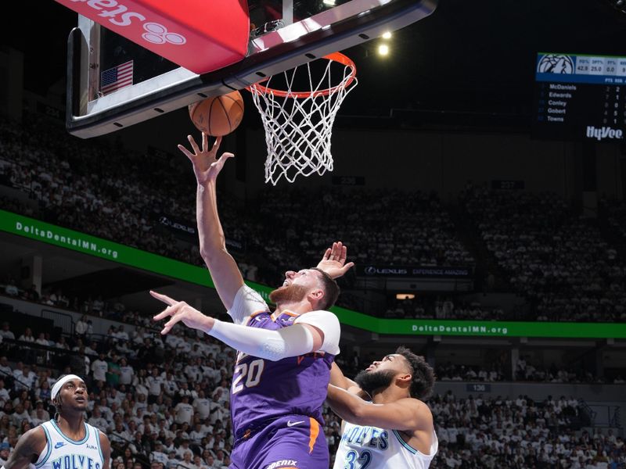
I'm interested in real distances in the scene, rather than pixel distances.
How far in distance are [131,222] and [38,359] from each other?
725 cm

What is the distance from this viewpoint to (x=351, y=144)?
32.9m

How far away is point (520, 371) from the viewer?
2858cm

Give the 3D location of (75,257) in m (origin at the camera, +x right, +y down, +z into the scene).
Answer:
(-5.67, 0.55, 20.70)

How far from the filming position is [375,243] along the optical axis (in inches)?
1166

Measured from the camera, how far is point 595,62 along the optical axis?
778 inches

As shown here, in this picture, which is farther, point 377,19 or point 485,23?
point 485,23

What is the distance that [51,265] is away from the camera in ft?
70.8

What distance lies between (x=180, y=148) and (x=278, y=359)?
1.21 meters

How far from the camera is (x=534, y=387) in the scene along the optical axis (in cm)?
2812

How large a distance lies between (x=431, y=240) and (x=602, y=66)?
1145 cm

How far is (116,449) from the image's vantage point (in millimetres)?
12898

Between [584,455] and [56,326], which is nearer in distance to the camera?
[56,326]

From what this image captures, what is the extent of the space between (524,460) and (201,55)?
19.6 metres

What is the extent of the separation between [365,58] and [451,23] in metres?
2.75

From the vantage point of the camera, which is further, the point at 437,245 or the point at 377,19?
the point at 437,245

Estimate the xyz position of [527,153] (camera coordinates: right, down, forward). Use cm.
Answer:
(825, -312, 3344)

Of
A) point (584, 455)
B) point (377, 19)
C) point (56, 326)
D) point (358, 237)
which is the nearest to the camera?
point (377, 19)

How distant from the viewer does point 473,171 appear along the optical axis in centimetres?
3328

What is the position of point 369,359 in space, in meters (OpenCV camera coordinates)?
(1.95, 4.29, 29.81)

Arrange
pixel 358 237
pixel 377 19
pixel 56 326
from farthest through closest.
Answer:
pixel 358 237, pixel 56 326, pixel 377 19

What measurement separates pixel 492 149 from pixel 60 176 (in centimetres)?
1815

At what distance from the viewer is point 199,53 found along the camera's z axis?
4.40 meters
